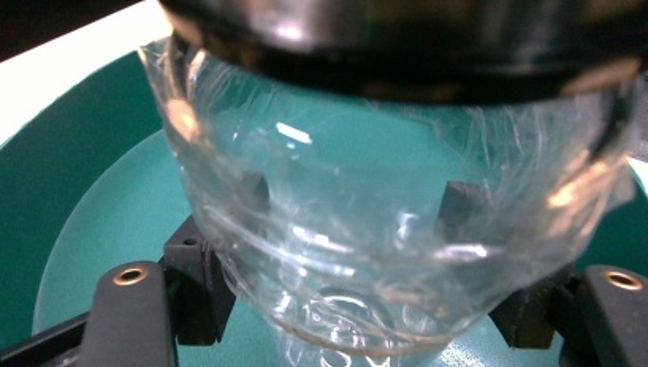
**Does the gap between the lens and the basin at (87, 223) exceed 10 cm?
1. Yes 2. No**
1. Yes

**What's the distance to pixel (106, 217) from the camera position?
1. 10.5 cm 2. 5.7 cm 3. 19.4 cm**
3. 19.4 cm

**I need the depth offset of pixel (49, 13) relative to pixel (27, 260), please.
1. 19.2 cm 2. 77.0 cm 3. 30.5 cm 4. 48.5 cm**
2. 77.0 cm

